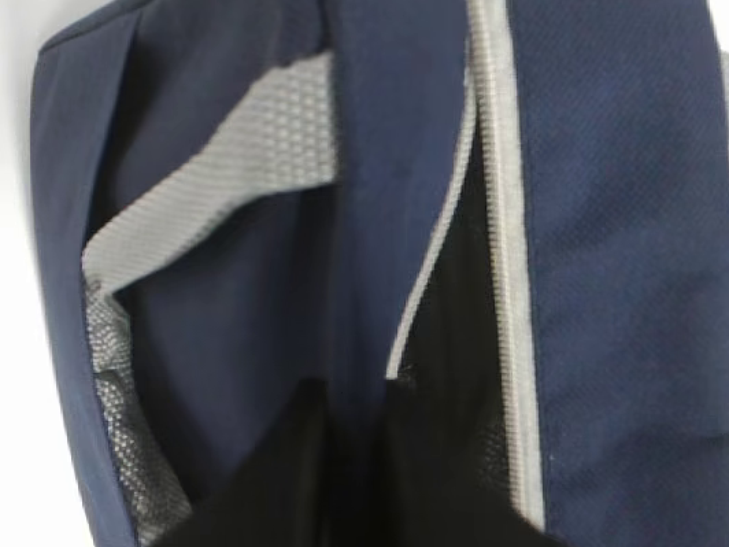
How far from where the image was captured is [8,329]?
29.3 cm

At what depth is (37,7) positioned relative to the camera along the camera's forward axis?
29.2 cm

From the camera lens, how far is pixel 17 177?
292 mm

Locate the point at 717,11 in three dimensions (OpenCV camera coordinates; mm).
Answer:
(216, -160, 423)

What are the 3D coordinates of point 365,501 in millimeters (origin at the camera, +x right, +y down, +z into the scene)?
(0, 34, 101)

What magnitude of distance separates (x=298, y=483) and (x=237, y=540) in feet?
0.049

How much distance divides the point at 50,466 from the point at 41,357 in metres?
0.050

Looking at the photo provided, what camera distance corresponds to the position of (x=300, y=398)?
10.8cm

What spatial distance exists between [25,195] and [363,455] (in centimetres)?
25.0

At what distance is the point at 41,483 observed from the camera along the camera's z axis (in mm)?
300

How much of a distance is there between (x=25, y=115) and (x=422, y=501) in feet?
0.919

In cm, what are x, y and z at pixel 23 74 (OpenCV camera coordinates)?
(-14.8, -8.7, 29.1)

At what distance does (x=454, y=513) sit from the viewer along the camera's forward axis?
0.077m

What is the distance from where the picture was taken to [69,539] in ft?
1.001

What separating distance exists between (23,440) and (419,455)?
265 mm

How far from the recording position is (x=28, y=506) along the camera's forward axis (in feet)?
0.979

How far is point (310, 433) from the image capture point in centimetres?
9.5
